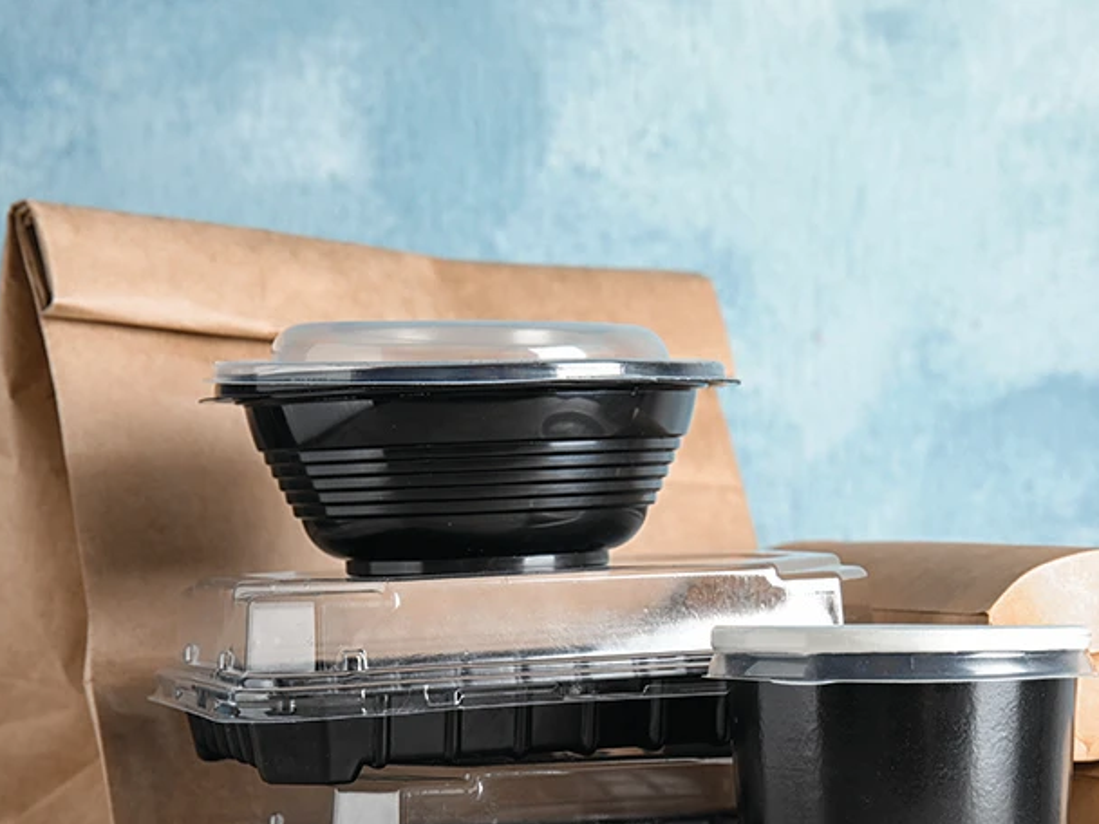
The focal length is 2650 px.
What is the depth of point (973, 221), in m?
1.197
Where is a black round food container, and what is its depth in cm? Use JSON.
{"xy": [467, 438], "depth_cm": 84.4}
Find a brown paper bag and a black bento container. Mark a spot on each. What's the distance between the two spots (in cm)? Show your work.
Brown paper bag: pixel (176, 523), depth ≈ 95.4 cm
Black bento container: pixel (474, 662), depth ≈ 84.0 cm
Difference in the image plane ≈ 12.3 cm
Depth difference = 95.4 - 84.0 = 11.4 cm
Distance = sqrt(difference in the image plane^2 + depth difference^2) = sqrt(12.3^2 + 11.4^2) = 16.8 cm
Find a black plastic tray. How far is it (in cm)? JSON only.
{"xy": [465, 736], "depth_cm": 84.3}
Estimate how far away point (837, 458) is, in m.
1.191
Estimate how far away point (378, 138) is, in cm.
115.6
